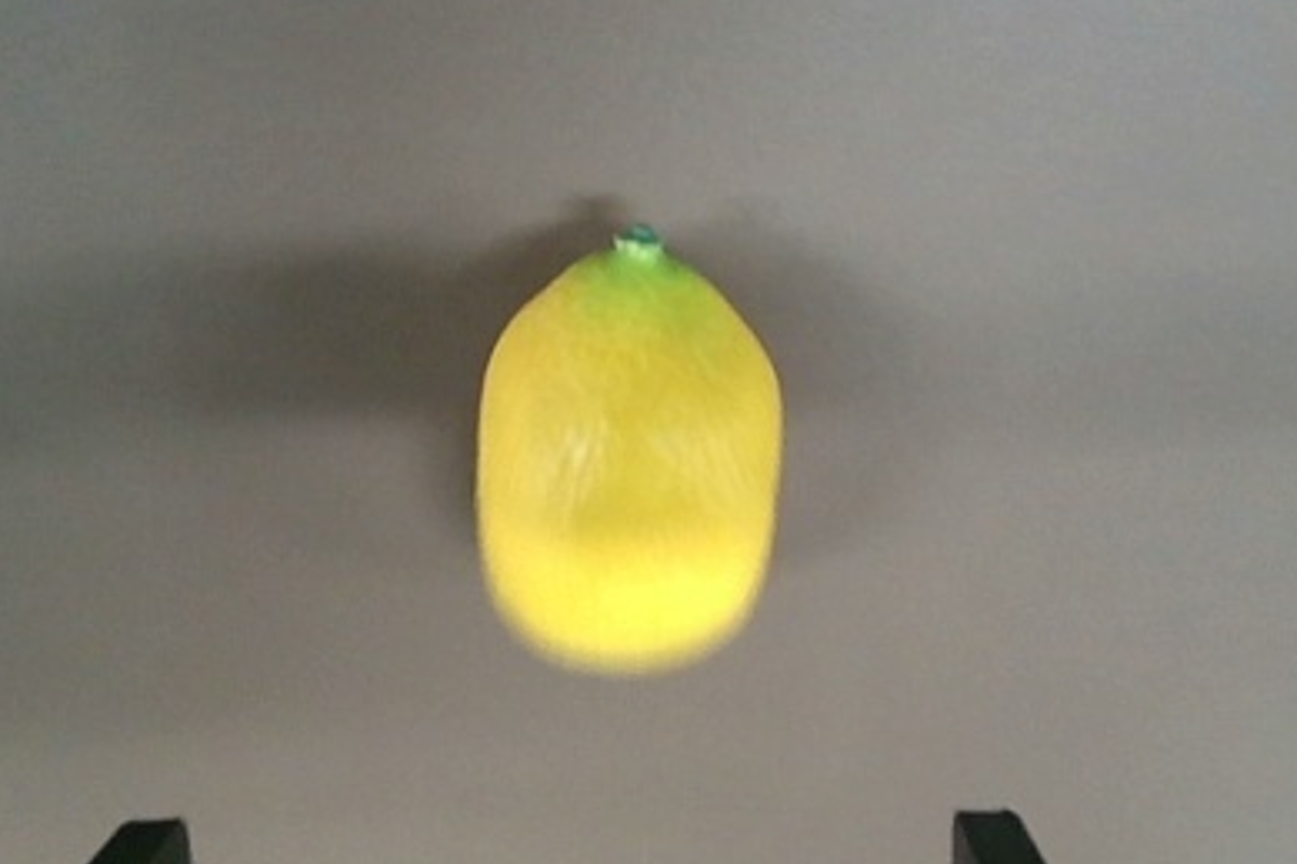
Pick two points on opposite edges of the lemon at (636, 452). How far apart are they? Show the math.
True size ≈ 5.9 cm
Endpoints: (475, 452), (781, 452)
Apparent size = 781 - 475 = 306 px
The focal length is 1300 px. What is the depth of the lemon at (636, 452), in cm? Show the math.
Distance from the camera = focal length * true size / apparent size = 1300 * 5.9 / 306 = 25.1 cm
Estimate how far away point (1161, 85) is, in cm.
26.9
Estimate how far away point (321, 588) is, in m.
0.324
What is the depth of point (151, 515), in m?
0.314
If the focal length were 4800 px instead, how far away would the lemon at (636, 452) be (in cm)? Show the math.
Distance from the camera = focal length * true size / apparent size = 4800 * 5.9 / 306 = 92.5 cm
